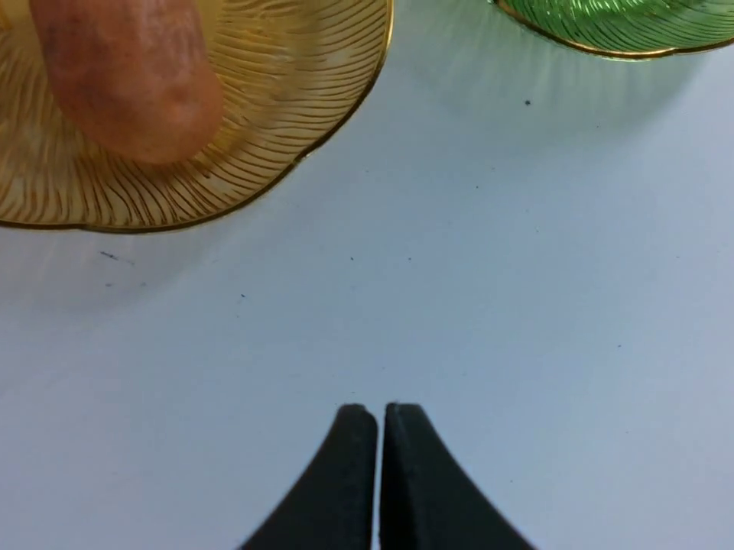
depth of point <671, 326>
Point <671, 326> has a depth from the camera of 36.7 centimeters.

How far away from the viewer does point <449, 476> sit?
The camera's distance to point <449, 476> comes out to 9.0 centimeters.

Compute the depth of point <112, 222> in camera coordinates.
Along the camera's viewing axis, point <112, 222> is 28.8 centimeters out.

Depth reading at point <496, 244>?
Seen from the camera, point <496, 244> lies at a depth of 35.2 centimeters.

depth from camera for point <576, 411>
From the lens, point <576, 411> is about 35.2 centimeters away.

